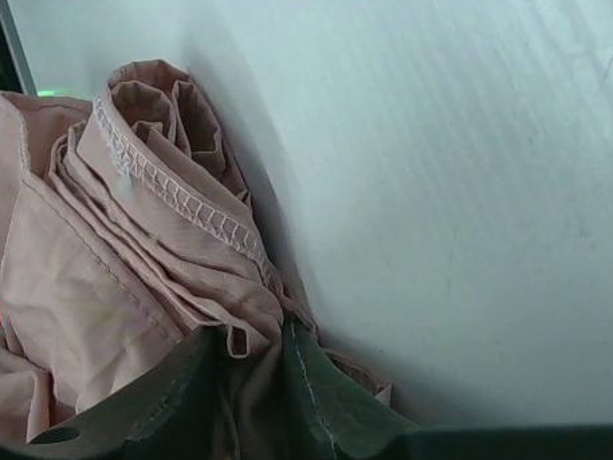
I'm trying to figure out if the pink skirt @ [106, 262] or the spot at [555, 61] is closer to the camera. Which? the spot at [555, 61]
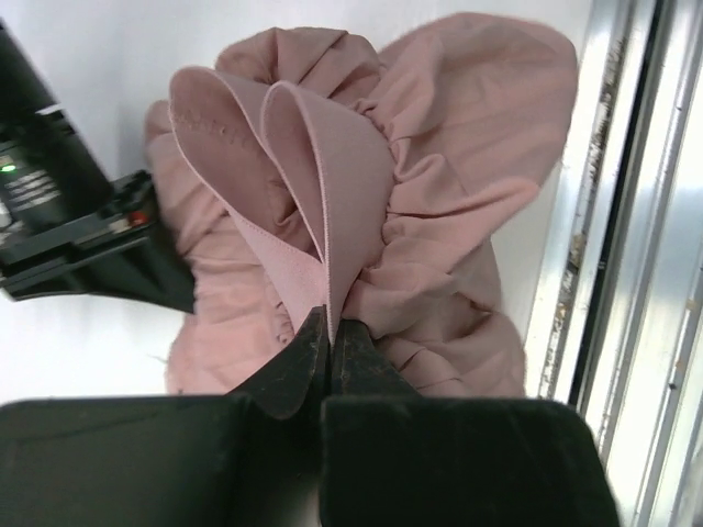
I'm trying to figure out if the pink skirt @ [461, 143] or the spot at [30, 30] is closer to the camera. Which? the pink skirt @ [461, 143]
